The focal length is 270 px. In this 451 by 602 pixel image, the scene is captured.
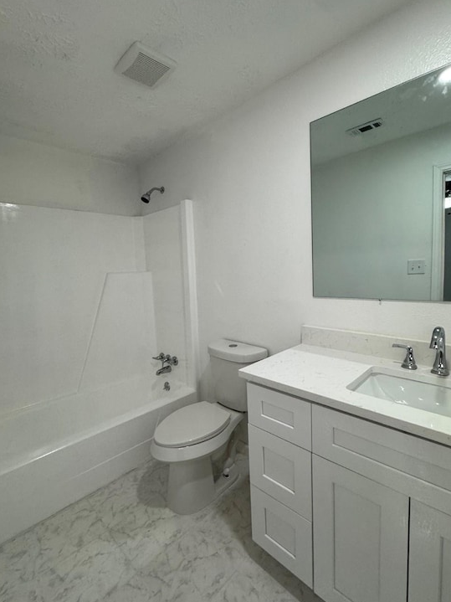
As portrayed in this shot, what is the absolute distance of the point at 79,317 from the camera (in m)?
2.19

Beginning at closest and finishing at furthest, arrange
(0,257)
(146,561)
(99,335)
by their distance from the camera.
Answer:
(146,561) < (0,257) < (99,335)

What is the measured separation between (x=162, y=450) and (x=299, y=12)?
205 centimetres

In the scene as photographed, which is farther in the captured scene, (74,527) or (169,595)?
(74,527)

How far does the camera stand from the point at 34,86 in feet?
4.59

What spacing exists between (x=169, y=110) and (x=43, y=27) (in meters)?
0.72

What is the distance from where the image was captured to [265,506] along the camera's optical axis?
114 centimetres

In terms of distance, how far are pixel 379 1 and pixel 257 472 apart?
196 cm

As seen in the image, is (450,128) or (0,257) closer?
(450,128)

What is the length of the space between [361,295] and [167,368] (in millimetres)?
1615

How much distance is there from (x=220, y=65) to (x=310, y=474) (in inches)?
73.0

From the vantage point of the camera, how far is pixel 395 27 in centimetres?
108

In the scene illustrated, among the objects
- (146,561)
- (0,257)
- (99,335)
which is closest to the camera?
(146,561)

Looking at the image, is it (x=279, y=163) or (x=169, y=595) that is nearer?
(x=169, y=595)

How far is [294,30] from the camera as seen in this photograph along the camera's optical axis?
1.14m

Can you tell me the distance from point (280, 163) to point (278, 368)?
1122 mm

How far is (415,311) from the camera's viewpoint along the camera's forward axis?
1.14 m

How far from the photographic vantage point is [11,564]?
4.19 feet

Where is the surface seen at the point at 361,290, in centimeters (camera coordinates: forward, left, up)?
(129, -65, 5)

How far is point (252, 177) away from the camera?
1.63m

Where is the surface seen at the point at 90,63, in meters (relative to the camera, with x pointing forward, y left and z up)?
(1.26, 0.65, 1.14)

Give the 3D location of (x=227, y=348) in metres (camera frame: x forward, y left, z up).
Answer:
(1.73, -0.01, -0.30)

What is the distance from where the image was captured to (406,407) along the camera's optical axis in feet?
2.63
